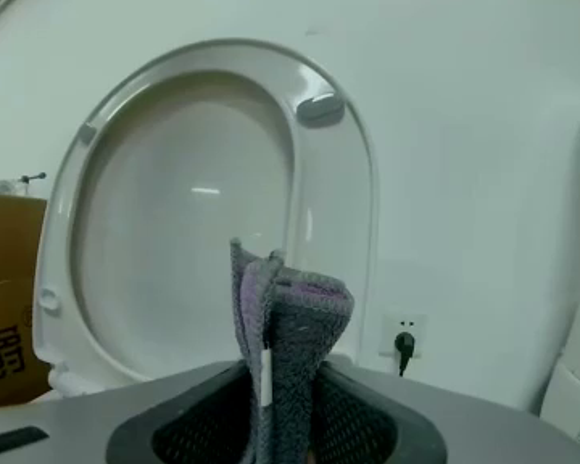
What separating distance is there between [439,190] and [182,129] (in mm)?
413

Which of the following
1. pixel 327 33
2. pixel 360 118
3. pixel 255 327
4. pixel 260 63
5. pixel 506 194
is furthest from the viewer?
pixel 327 33

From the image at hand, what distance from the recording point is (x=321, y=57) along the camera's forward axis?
434 mm

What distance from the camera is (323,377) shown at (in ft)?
0.281

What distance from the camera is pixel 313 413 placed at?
8.8 cm

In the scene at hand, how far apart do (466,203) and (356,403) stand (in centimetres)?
45.3

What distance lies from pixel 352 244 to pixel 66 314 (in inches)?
12.28

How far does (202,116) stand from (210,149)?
0.040 meters

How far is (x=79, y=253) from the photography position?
0.697 feet

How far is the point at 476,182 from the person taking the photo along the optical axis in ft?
1.274

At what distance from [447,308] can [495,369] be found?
0.619 ft

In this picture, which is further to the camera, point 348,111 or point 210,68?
point 210,68

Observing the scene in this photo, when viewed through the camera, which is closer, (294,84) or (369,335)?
(294,84)

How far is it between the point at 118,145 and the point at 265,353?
0.890 feet

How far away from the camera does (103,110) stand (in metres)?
0.234

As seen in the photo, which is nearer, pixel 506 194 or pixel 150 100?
pixel 150 100

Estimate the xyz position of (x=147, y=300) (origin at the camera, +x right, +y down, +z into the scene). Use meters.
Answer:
(-0.131, 0.062, 0.198)

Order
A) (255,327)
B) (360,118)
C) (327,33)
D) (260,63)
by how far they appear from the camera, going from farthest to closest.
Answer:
(327,33)
(260,63)
(360,118)
(255,327)

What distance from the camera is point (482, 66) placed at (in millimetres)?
391

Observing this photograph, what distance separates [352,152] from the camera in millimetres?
181

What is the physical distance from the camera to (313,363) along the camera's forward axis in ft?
0.291

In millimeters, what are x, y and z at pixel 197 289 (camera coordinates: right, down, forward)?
(-78, 48, 192)

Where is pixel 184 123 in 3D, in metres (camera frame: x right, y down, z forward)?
(-0.104, -0.110, 0.221)
